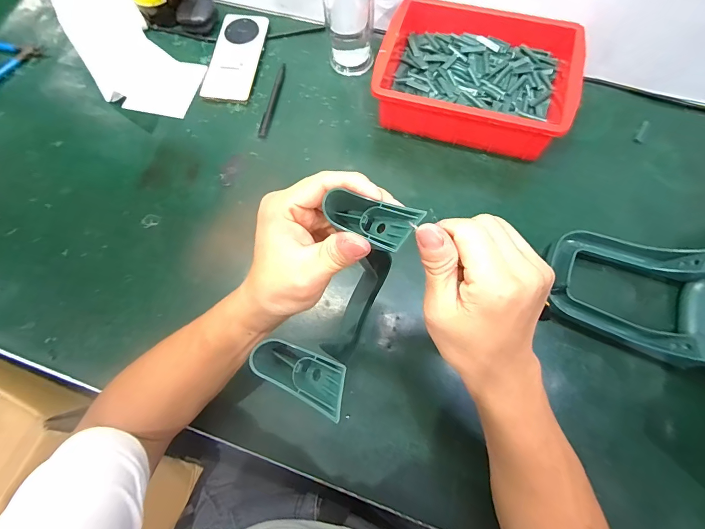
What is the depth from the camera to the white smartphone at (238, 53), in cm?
56.3
